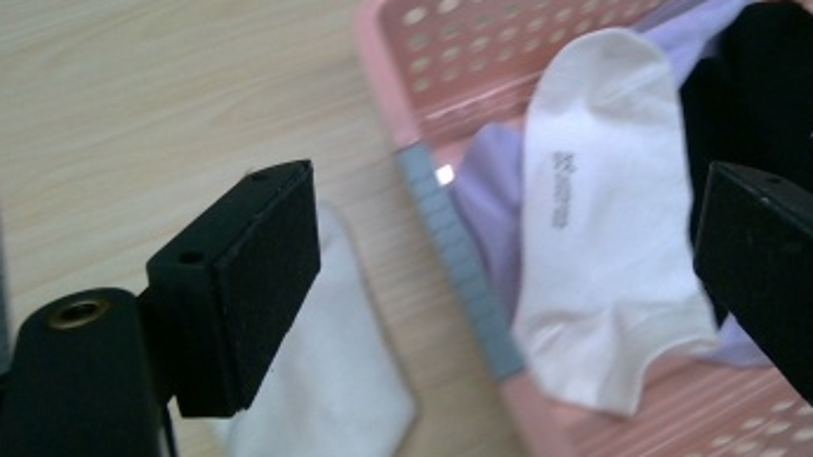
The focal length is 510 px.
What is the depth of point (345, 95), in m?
0.27
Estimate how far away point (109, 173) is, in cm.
25.0
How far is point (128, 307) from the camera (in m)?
0.07
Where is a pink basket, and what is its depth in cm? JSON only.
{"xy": [463, 31], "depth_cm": 22.7}
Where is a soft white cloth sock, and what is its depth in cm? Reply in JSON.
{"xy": [613, 305], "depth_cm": 22.0}
